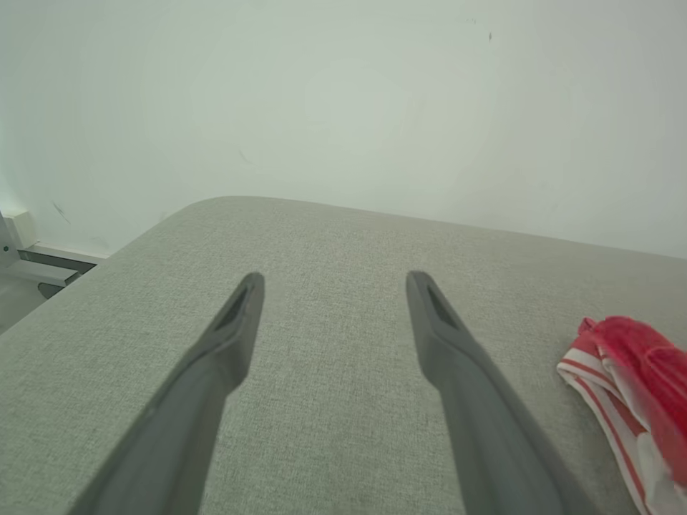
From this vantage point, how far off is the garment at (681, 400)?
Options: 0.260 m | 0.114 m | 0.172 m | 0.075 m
0.172 m
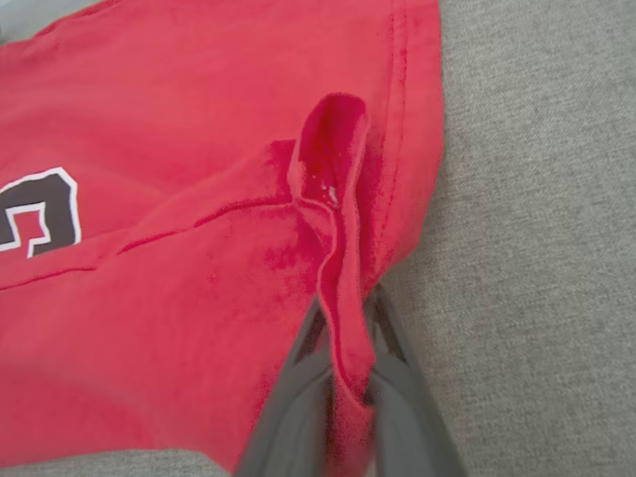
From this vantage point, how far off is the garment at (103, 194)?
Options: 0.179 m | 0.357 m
0.179 m
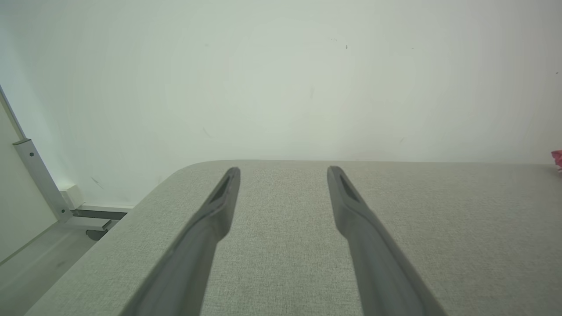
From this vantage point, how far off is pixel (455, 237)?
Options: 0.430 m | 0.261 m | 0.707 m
0.261 m
